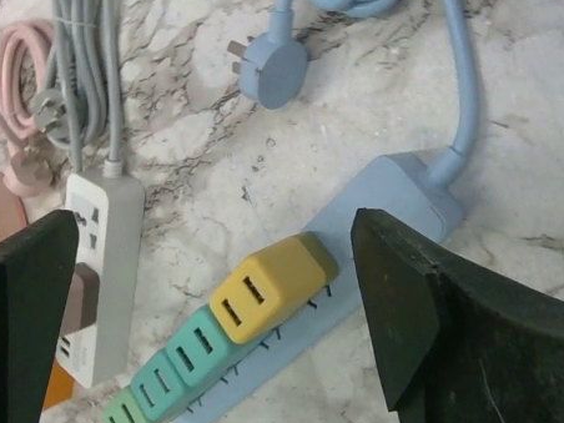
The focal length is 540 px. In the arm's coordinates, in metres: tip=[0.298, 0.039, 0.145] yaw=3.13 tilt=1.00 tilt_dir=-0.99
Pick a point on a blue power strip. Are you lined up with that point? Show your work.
Blue power strip: pixel (389, 187)
Spot straight below the gripper: (386, 174)
Error right in the picture ≈ 0.001 m
Error up in the picture ≈ -0.005 m
Picture right, in the arm's axes = (cos(yaw), sin(yaw)) = (cos(3.13), sin(3.13)) = (-1.000, 0.012)
Picture up, in the arm's axes = (-sin(yaw), cos(yaw)) = (-0.012, -1.000)
Move = error right × picture right + error up × picture up = 0.001 × (-1.000, 0.012) + (-0.005) × (-0.012, -1.000) = (-0.001, 0.005) m
Target = tip + move = (0.298, 0.039) + (-0.001, 0.005) = (0.297, 0.044) m
Length of the move = √((-0.001)² + 0.005²) = 0.005 m
Lined up (within 0.02 m)? 0.005 < 0.02, so yes
